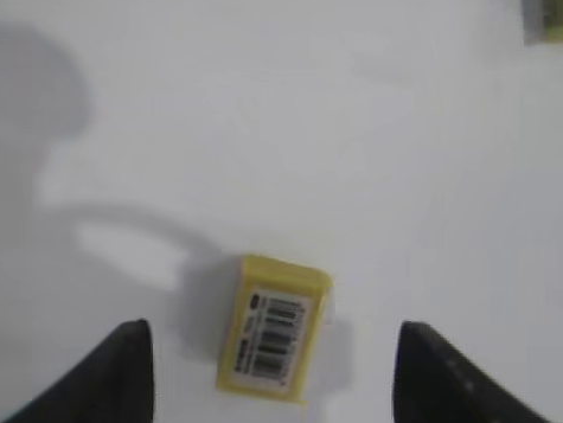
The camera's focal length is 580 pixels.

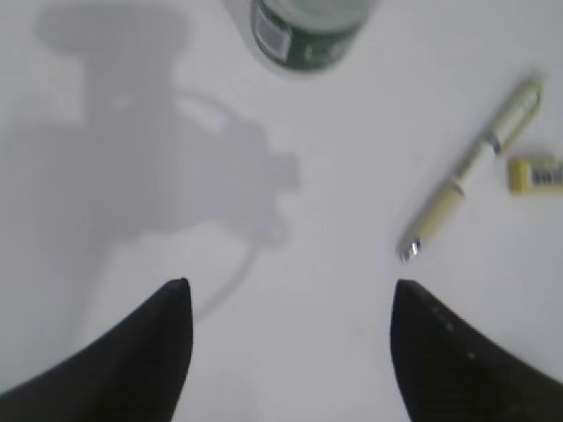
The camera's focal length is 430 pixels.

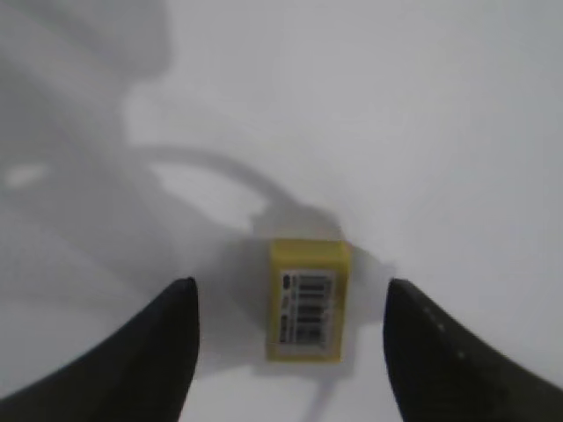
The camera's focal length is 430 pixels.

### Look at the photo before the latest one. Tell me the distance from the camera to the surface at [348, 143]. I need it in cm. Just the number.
25.6

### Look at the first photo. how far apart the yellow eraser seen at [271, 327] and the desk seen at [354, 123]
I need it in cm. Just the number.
5.3

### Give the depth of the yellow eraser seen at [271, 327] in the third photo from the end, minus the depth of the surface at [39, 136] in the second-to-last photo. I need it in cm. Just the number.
-10.5

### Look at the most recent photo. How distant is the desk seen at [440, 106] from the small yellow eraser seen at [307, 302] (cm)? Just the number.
6.4

